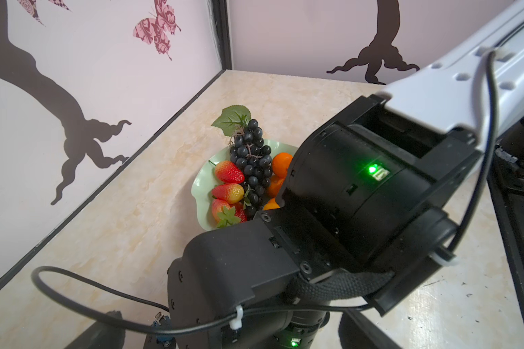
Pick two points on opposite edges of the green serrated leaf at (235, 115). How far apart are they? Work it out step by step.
Real size ≈ 6.4 cm
Opposite edges: (223, 132), (243, 106)
Size in the image = √((243 − 223)² + (132 − 106)²) = 33 px
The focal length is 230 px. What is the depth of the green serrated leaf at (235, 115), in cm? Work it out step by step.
Distance = focal length × real size ÷ size in the image = 230 × 6.4 ÷ 33 = 44.6 cm
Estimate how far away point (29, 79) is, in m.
0.398
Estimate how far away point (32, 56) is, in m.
0.393
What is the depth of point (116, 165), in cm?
58.1
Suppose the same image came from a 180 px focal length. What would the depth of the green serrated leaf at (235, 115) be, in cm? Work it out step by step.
Distance = focal length × real size ÷ size in the image = 180 × 6.4 ÷ 33 = 34.9 cm
